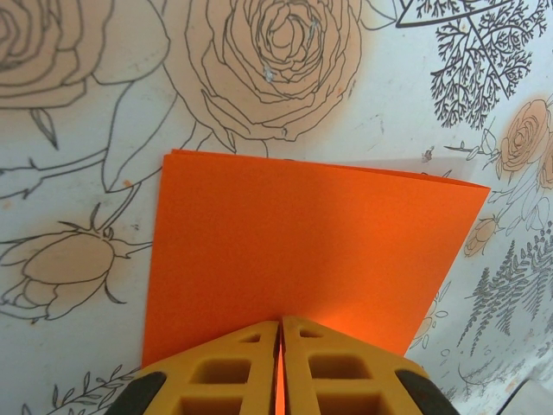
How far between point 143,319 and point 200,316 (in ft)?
0.040

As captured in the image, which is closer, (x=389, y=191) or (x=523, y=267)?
(x=389, y=191)

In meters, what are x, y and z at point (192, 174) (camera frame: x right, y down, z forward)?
(-0.015, -0.006, 0.062)

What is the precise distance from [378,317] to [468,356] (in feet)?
0.391

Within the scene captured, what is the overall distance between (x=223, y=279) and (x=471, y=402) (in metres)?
0.246

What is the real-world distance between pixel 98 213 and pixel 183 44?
0.102 feet

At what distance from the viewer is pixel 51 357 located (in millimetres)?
63

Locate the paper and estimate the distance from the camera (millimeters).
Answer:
[302,233], 79 millimeters

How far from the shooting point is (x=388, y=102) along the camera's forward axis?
0.263 ft

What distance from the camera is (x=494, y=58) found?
0.094 meters

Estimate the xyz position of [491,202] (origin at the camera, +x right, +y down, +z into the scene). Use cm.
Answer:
(8.3, -0.2, 12.7)

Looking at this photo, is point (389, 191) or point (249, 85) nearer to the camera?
point (249, 85)

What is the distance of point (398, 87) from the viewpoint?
3.15 inches

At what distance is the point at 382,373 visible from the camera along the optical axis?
62 mm

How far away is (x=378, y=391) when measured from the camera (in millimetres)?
57

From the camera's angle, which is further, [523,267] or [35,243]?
[523,267]

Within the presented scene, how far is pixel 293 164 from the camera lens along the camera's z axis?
7.1 centimetres

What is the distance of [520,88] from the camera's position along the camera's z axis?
10.6 cm
